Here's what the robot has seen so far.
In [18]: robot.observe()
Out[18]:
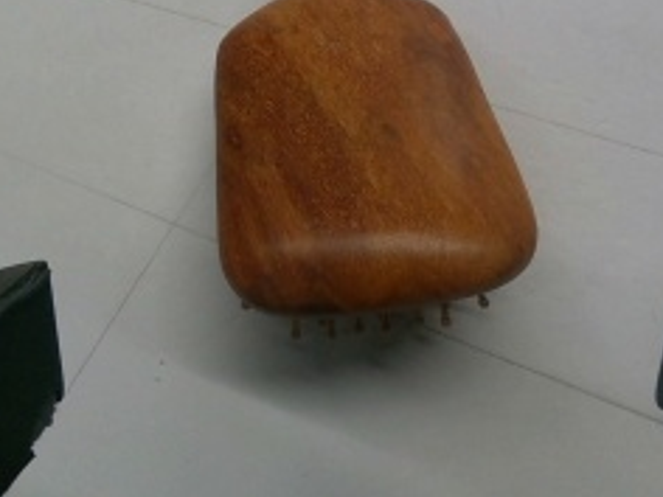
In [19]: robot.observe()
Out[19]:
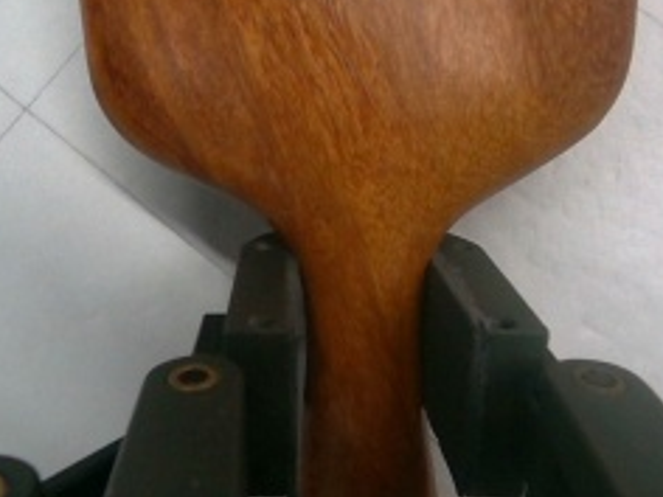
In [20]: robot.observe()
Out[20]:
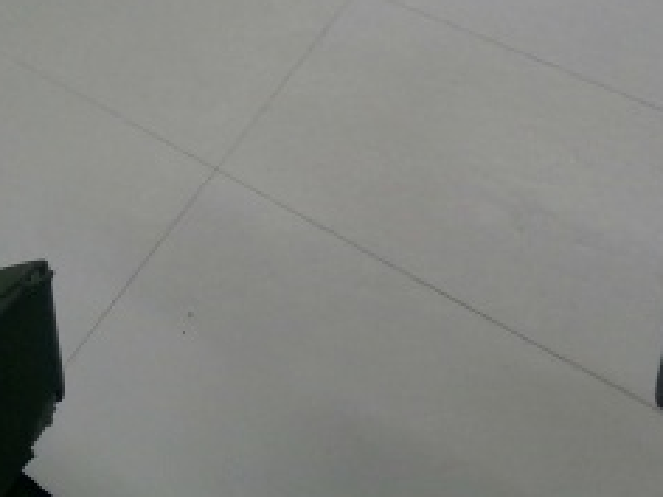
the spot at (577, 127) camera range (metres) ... 0.206
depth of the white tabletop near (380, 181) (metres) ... 0.202
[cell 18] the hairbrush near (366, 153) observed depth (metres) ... 0.164
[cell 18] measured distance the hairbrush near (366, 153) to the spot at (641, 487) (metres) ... 0.120
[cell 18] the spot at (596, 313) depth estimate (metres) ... 0.195
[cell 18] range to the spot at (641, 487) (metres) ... 0.172
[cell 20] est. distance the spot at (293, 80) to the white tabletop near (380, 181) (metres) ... 0.052
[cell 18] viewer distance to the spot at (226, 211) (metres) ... 0.165
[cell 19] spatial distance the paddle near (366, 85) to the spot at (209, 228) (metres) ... 0.049
